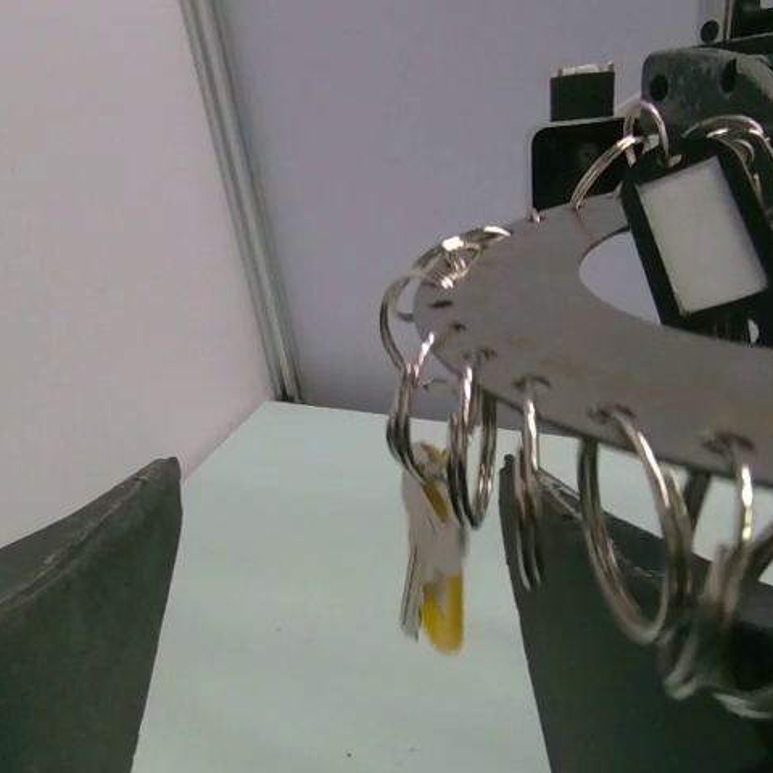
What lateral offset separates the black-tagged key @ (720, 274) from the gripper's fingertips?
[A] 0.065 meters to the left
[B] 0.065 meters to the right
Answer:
[B] 0.065 meters to the right
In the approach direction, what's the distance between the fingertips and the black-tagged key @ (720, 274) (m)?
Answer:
0.009 meters.
